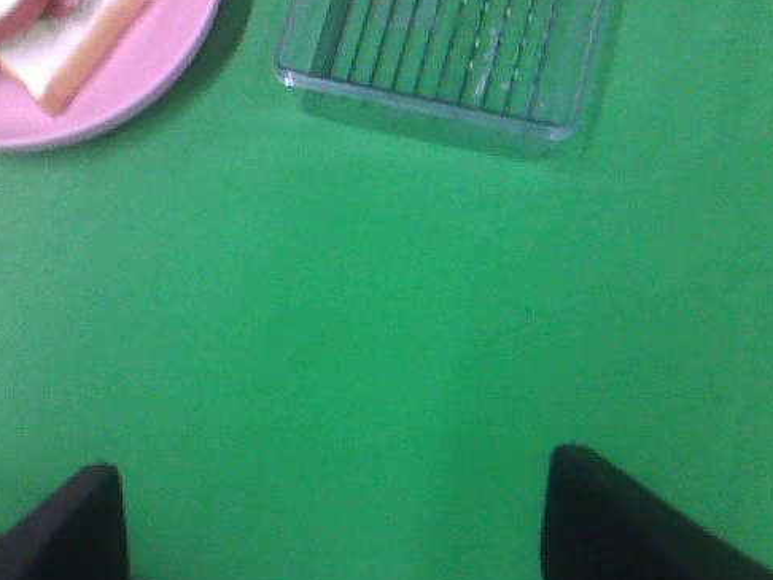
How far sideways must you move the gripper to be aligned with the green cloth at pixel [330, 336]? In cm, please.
Right: 0.9 cm.
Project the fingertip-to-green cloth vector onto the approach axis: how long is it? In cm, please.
Approximately 23.5 cm.
